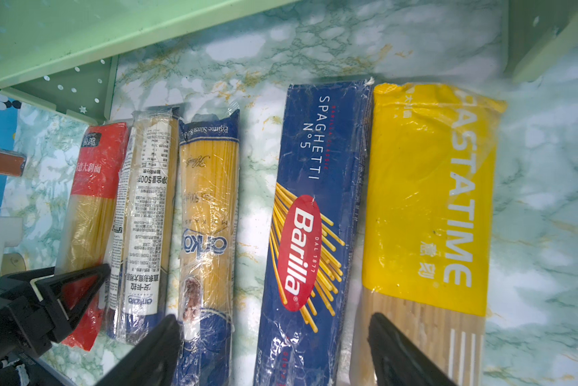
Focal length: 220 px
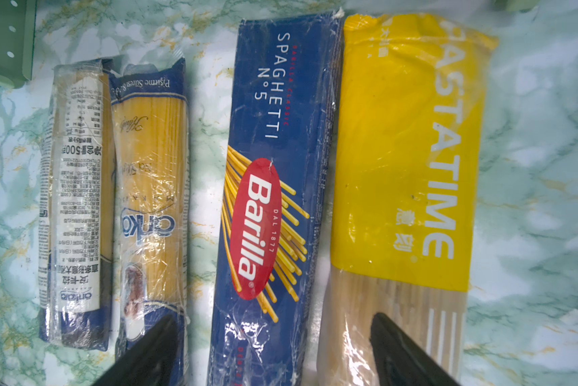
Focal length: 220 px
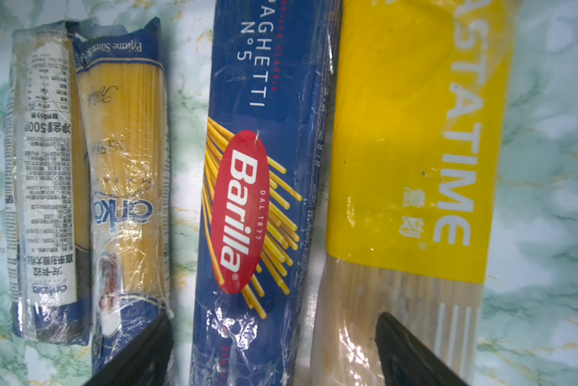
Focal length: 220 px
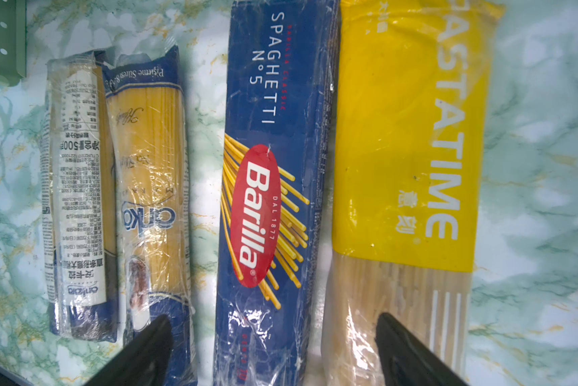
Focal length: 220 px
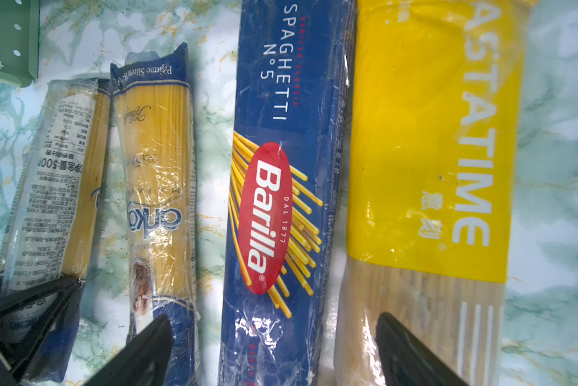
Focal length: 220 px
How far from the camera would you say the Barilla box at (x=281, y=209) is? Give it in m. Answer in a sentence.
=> The Barilla box at (x=281, y=209) lies at roughly 0.132 m from the camera.
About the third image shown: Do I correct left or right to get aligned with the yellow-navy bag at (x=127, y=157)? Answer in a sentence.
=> To line up with the yellow-navy bag at (x=127, y=157), the gripper must shift left.
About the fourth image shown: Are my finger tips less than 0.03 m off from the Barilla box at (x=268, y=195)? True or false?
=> False
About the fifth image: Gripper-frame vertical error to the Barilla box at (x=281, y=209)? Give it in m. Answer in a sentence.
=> In the tool frame, the up-or-down offset from the tool line to the Barilla box at (x=281, y=209) is 0.021 m up.
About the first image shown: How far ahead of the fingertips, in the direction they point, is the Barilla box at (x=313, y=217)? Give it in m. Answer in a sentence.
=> The gripper's remaining advance to be level with the Barilla box at (x=313, y=217) is 0.090 m.
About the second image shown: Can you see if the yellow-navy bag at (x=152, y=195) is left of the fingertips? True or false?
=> True
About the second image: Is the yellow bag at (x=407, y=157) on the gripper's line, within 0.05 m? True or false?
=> False
